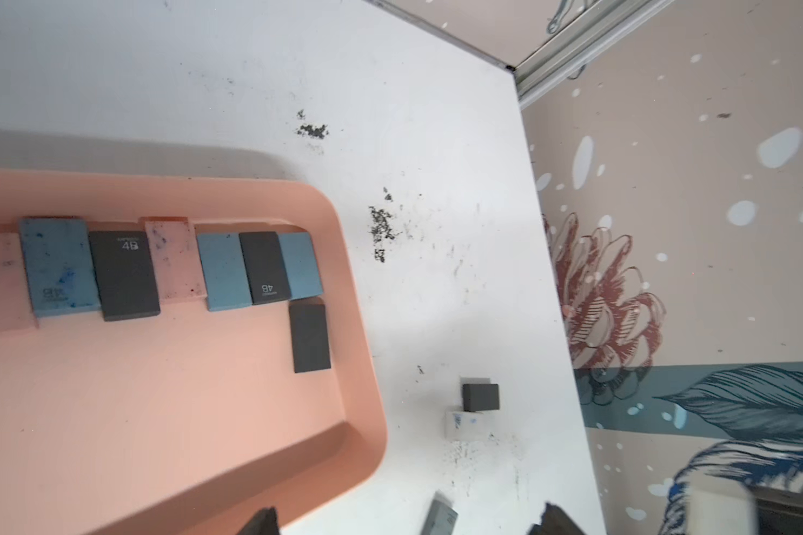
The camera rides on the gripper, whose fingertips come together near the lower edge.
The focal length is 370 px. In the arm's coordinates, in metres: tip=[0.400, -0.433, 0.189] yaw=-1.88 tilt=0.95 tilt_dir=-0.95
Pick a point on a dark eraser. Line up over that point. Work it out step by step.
Dark eraser: at (309, 336)
Going straight down, the gripper lands at: (226, 462)
Offset right in the picture ≈ 0.043 m
Offset up in the picture ≈ 0.076 m
Picture right, in the arm's axes = (cos(yaw), sin(yaw)) = (cos(-1.88), sin(-1.88)) = (-0.304, -0.953)
Picture up, in the arm's axes = (-sin(yaw), cos(yaw)) = (0.953, -0.304)
Move = offset right · picture right + offset up · picture up = 0.043 · (-0.304, -0.953) + 0.076 · (0.953, -0.304) = (0.059, -0.064) m
Goal = tip + move = (0.400, -0.433) + (0.059, -0.064) = (0.459, -0.497) m
Distance to move = √(0.059² + (-0.064)²) = 0.087 m
Lined up before the move (within 0.02 m)? 0.087 ≥ 0.02, so no
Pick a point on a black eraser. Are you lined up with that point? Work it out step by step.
Black eraser: at (129, 298)
Going straight down, the gripper lands at: (226, 462)
Offset right in the picture ≈ -0.061 m
Offset up in the picture ≈ 0.082 m
Picture right, in the arm's axes = (cos(yaw), sin(yaw)) = (cos(-1.88), sin(-1.88)) = (-0.304, -0.953)
Picture up, in the arm's axes = (-sin(yaw), cos(yaw)) = (0.953, -0.304)
Move = offset right · picture right + offset up · picture up = -0.061 · (-0.304, -0.953) + 0.082 · (0.953, -0.304) = (0.097, 0.033) m
Goal = tip + move = (0.400, -0.433) + (0.097, 0.033) = (0.497, -0.400) m
Distance to move = √(0.097² + 0.033²) = 0.102 m
Lined up (within 0.02 m)? 0.102 ≥ 0.02, so no
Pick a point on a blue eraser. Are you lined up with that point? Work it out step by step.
Blue eraser: at (57, 253)
Going straight down, the gripper lands at: (226, 462)
Offset right in the picture ≈ -0.092 m
Offset up in the picture ≈ 0.099 m
Picture right, in the arm's axes = (cos(yaw), sin(yaw)) = (cos(-1.88), sin(-1.88)) = (-0.304, -0.953)
Picture up, in the arm's axes = (-sin(yaw), cos(yaw)) = (0.953, -0.304)
Move = offset right · picture right + offset up · picture up = -0.092 · (-0.304, -0.953) + 0.099 · (0.953, -0.304) = (0.122, 0.058) m
Goal = tip + move = (0.400, -0.433) + (0.122, 0.058) = (0.522, -0.375) m
Distance to move = √(0.122² + 0.058²) = 0.135 m
Lined up (within 0.02 m)? 0.135 ≥ 0.02, so no
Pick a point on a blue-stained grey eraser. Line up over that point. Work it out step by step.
Blue-stained grey eraser: at (219, 246)
Going straight down, the gripper lands at: (226, 462)
Offset right in the picture ≈ -0.021 m
Offset up in the picture ≈ 0.121 m
Picture right, in the arm's axes = (cos(yaw), sin(yaw)) = (cos(-1.88), sin(-1.88)) = (-0.304, -0.953)
Picture up, in the arm's axes = (-sin(yaw), cos(yaw)) = (0.953, -0.304)
Move = offset right · picture right + offset up · picture up = -0.021 · (-0.304, -0.953) + 0.121 · (0.953, -0.304) = (0.122, -0.017) m
Goal = tip + move = (0.400, -0.433) + (0.122, -0.017) = (0.522, -0.450) m
Distance to move = √(0.122² + (-0.017)²) = 0.123 m
Lined up before the move (within 0.02 m)? 0.123 ≥ 0.02, so no
